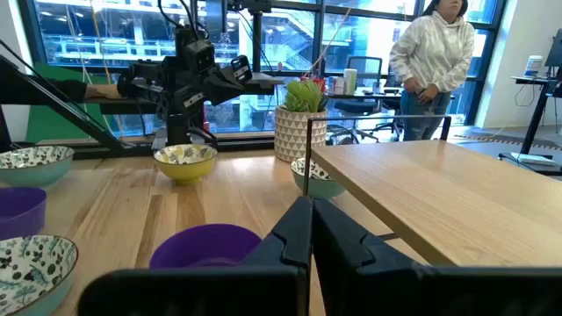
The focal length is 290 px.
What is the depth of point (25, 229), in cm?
35.7
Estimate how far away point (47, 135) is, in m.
2.595
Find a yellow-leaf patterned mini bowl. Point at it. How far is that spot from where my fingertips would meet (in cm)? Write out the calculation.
Where the fingertips would meet: at (314, 206), depth: about 10.9 cm
Yellow-leaf patterned mini bowl: at (178, 165), depth: about 51.8 cm
Ahead = object depth - fingertip depth = 51.8 - 10.9 = 40.9 cm
Right of the fingertips: about -20.8 cm
Down from the fingertips: about -0.6 cm
Total distance = sqrt(ahead^2 + right^2 + down^2) = sqrt(40.9^2 + (-20.8)^2 + (-0.6)^2) = 45.9 cm
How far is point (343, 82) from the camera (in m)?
2.546
